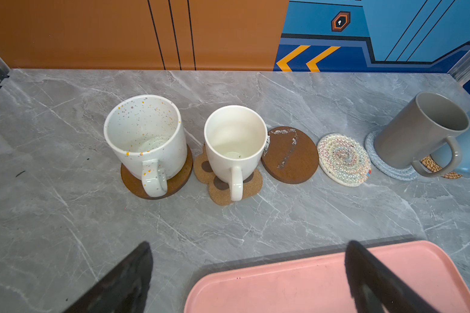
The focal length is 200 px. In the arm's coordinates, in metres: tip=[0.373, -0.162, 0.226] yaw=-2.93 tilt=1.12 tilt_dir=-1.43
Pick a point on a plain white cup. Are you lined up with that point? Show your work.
Plain white cup: at (235, 128)
Going straight down, the gripper lands at: (225, 285)
Error right in the picture ≈ 0.000 m
Error up in the picture ≈ 0.182 m
Picture right, in the arm's axes = (cos(yaw), sin(yaw)) = (cos(-2.93), sin(-2.93)) = (-0.978, -0.210)
Picture up, in the arm's axes = (-sin(yaw), cos(yaw)) = (0.210, -0.978)
Move = error right × picture right + error up × picture up = 0.000 × (-0.978, -0.210) + 0.182 × (0.210, -0.978) = (0.038, -0.178) m
Goal = tip + move = (0.373, -0.162) + (0.038, -0.178) = (0.411, -0.340) m
Length of the move = √(0.038² + (-0.178)²) = 0.182 m
Lined up (within 0.02 m)? 0.182 ≥ 0.02, so no
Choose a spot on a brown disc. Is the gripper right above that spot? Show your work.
Brown disc: at (290, 159)
Going straight down, the gripper lands at: (225, 285)
Error right in the picture ≈ 0.103 m
Error up in the picture ≈ 0.174 m
Picture right, in the arm's axes = (cos(yaw), sin(yaw)) = (cos(-2.93), sin(-2.93)) = (-0.978, -0.210)
Picture up, in the arm's axes = (-sin(yaw), cos(yaw)) = (0.210, -0.978)
Move = error right × picture right + error up × picture up = 0.103 × (-0.978, -0.210) + 0.174 × (0.210, -0.978) = (-0.064, -0.192) m
Goal = tip + move = (0.373, -0.162) + (-0.064, -0.192) = (0.309, -0.354) m
Length of the move = √((-0.064)² + (-0.192)²) = 0.202 m
Lined up (within 0.02 m)? 0.202 ≥ 0.02, so no
